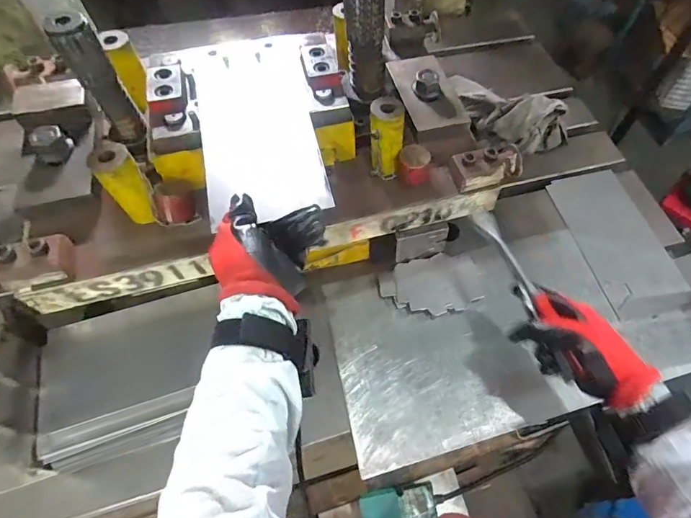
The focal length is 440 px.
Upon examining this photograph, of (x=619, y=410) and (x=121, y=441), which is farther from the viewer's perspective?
(x=121, y=441)

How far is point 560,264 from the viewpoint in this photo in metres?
0.643

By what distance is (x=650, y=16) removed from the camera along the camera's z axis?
193.5cm

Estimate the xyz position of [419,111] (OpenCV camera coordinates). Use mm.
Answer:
(108, -210, 607)

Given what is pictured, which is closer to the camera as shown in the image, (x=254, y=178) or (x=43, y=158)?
(x=254, y=178)

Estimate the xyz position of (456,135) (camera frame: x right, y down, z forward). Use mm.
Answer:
(159, -175, 597)

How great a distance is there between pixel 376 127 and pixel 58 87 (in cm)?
43.0

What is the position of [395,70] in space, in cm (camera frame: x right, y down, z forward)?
(7.8, -28.2, 64.5)

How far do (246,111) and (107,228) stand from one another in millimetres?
213

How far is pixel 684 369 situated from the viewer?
0.537m

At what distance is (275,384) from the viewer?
34.3 cm

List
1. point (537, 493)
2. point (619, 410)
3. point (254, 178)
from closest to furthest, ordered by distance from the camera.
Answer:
point (619, 410)
point (254, 178)
point (537, 493)

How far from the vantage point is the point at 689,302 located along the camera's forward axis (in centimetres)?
56.7

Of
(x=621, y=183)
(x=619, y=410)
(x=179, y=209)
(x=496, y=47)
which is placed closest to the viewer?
(x=619, y=410)

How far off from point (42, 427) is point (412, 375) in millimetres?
416

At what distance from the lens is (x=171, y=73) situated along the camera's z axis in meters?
0.549

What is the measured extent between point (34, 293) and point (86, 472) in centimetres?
21.3

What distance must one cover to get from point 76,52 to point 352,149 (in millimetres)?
300

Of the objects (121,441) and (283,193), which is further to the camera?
(121,441)

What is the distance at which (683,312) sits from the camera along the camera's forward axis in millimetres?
571

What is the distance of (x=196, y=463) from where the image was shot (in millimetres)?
303

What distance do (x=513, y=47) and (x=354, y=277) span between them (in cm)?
68.5

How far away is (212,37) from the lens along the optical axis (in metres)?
1.314
